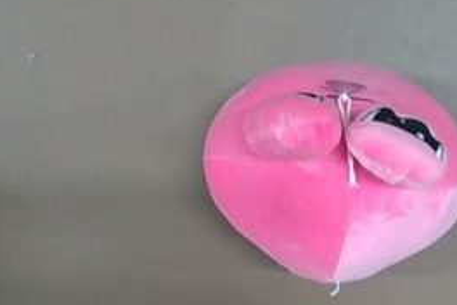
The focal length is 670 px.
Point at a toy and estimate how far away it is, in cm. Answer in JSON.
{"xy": [338, 167], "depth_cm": 38.6}
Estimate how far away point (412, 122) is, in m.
0.38
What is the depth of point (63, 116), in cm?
54.9
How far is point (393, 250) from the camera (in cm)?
42.9
